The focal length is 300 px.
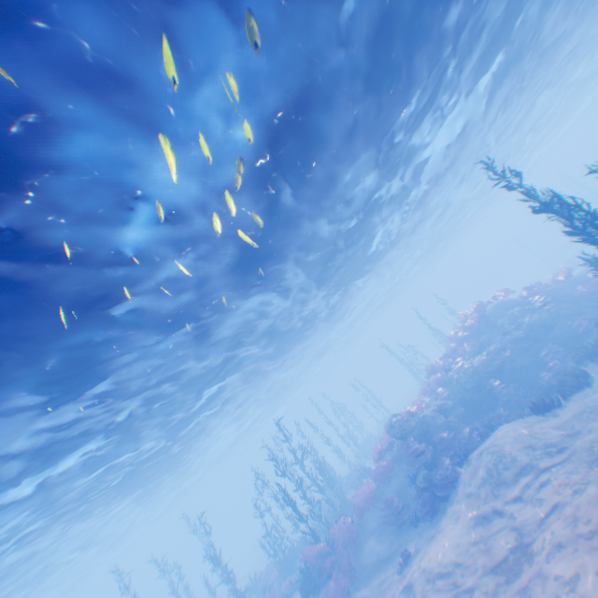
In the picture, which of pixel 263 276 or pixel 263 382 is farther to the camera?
pixel 263 382

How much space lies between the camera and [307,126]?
30.2ft

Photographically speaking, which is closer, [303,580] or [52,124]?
[52,124]

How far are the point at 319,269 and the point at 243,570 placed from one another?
37391 mm

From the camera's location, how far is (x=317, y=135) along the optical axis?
9.79 m

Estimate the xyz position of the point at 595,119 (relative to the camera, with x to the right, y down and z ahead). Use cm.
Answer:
(7107, -4309, 7162)

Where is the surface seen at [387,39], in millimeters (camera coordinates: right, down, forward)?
(2616, -7683, 8859)

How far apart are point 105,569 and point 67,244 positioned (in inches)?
2928

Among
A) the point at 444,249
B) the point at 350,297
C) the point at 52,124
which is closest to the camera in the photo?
the point at 52,124

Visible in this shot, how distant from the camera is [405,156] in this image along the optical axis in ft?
50.4

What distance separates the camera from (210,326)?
14297 millimetres

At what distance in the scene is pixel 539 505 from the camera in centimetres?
789

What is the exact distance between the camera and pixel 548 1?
13.8 metres

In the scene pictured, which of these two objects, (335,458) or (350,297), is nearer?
(350,297)

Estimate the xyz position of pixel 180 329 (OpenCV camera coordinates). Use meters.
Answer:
(-5.00, 1.28, 12.65)

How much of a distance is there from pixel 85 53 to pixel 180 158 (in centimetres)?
250

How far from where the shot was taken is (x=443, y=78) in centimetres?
1247

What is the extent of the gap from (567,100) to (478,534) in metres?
45.1

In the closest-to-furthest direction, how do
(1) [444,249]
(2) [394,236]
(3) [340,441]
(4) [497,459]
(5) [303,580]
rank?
(4) [497,459] < (5) [303,580] < (2) [394,236] < (1) [444,249] < (3) [340,441]

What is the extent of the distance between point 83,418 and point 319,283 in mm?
14456

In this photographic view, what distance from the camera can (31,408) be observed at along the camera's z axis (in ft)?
32.4

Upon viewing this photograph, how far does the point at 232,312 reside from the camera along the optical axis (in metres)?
14.8
